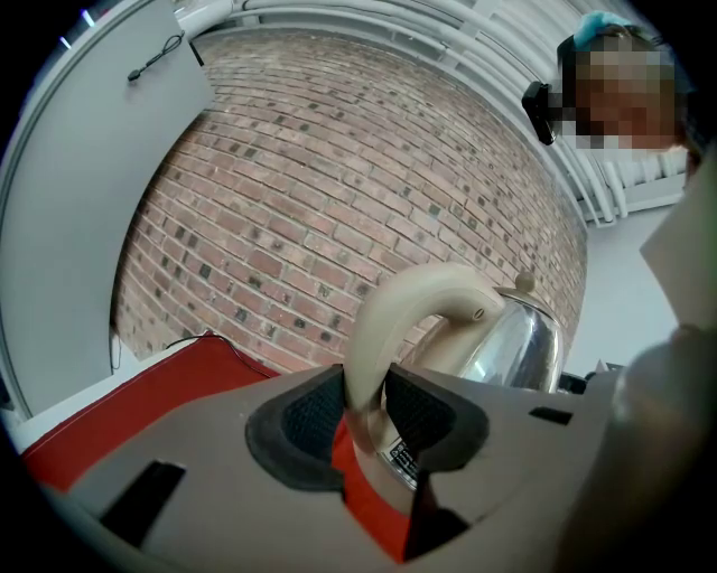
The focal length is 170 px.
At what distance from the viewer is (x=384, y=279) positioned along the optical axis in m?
0.496

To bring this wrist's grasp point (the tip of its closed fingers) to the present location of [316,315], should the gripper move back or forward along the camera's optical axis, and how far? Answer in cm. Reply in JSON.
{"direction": "forward", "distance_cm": 35.8}

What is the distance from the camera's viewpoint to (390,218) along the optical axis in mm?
495

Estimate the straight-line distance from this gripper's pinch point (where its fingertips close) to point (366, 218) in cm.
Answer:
44.8

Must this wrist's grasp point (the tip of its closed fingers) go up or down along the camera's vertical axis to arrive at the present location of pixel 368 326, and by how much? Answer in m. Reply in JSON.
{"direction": "up", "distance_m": 0.032}

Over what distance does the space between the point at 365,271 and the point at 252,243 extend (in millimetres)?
341

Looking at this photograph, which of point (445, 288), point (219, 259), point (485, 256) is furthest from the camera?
point (485, 256)

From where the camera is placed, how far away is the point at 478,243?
55.0cm

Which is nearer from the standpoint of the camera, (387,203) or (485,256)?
(387,203)

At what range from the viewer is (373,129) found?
478 mm

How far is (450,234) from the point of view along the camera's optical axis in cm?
52.9

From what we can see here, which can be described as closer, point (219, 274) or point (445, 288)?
point (445, 288)

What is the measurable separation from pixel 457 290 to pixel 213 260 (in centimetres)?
60.1

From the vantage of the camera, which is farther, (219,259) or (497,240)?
(497,240)

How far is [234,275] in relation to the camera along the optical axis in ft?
1.403

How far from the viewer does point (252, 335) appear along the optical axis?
17.28 inches

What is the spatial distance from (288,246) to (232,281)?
7.82 inches

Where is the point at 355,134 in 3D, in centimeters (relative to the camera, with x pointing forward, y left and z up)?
(47.0, 1.7, 51.3)

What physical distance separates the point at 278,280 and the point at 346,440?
0.453 meters

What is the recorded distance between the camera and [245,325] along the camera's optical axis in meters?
0.435

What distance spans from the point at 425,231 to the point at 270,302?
52.0cm

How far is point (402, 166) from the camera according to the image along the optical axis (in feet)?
1.632

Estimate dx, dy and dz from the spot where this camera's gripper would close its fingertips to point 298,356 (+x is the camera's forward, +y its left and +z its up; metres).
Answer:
(0.351, 0.191, -0.162)

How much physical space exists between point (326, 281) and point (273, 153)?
1.491 feet

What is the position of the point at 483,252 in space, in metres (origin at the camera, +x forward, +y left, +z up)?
(0.554, -0.464, 0.120)

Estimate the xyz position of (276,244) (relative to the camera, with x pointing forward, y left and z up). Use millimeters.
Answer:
(446, 240, 112)

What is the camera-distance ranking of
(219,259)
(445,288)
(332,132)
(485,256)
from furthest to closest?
(485,256)
(332,132)
(219,259)
(445,288)
